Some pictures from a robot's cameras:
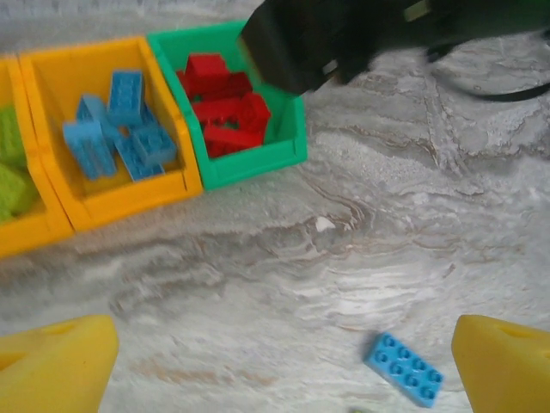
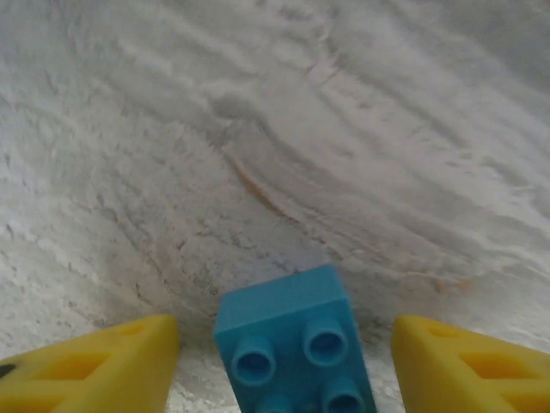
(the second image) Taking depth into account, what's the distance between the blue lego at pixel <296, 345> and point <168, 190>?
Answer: Estimated: 4.9 cm.
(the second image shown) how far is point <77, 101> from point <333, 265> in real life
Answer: The distance is about 7.7 cm.
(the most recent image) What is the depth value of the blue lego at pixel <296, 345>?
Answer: 7.6 cm from the camera.
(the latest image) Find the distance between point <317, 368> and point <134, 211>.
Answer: Estimated: 6.0 cm.
